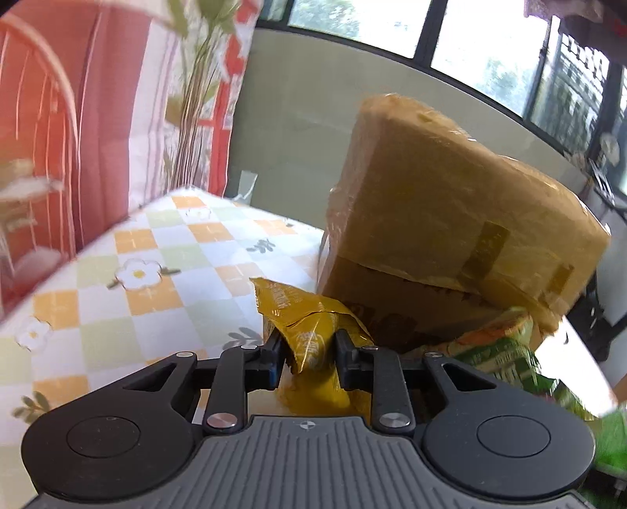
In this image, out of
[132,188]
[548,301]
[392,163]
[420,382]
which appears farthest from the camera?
[132,188]

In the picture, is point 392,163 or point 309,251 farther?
point 309,251

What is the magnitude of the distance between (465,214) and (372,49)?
141.7 centimetres

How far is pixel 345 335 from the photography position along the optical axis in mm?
126

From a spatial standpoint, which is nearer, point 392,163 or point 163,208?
point 392,163

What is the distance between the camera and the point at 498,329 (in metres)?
0.197

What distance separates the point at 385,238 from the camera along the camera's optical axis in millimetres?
225

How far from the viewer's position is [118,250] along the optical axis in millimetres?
311

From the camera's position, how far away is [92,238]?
353 millimetres

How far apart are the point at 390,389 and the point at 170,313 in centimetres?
24.6

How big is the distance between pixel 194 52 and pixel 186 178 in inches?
10.81

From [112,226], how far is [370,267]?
40.3 centimetres

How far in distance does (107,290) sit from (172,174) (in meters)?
0.343

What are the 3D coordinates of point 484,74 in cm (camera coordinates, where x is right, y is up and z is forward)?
(98.5, 106.8, 115.1)

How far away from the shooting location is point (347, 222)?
228 mm

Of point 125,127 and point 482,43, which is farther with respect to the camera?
point 482,43

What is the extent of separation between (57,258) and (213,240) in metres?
0.228

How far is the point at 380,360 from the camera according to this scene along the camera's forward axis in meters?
0.093

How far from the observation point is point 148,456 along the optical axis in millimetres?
44

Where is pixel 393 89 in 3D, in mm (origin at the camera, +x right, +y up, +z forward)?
(402, 835, 1163)

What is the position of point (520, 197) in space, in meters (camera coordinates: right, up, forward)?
(0.169, 0.055, 0.184)

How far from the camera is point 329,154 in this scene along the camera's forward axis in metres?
1.354

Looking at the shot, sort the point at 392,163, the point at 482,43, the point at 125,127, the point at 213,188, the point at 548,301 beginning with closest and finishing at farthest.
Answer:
the point at 392,163 < the point at 548,301 < the point at 125,127 < the point at 213,188 < the point at 482,43
